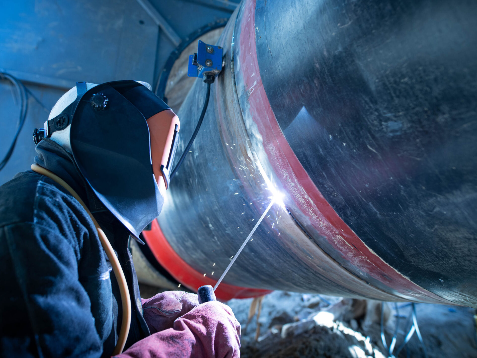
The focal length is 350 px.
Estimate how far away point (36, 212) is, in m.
0.516
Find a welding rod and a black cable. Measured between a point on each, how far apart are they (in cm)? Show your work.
Welding rod: at (242, 246), depth: about 84.1 cm
Black cable: at (194, 135), depth: about 87.7 cm
Offset in the image plane: about 29.8 cm
Depth offset = 87.7 - 84.1 = 3.6 cm
Total distance = sqrt(offset in the image plane^2 + depth offset^2) = sqrt(29.8^2 + 3.6^2) = 30.0 cm
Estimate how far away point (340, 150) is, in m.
0.507
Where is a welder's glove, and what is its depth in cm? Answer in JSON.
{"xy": [194, 335], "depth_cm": 66.2}
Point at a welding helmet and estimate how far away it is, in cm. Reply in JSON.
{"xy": [119, 145], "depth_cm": 64.9}
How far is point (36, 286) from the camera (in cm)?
48.5
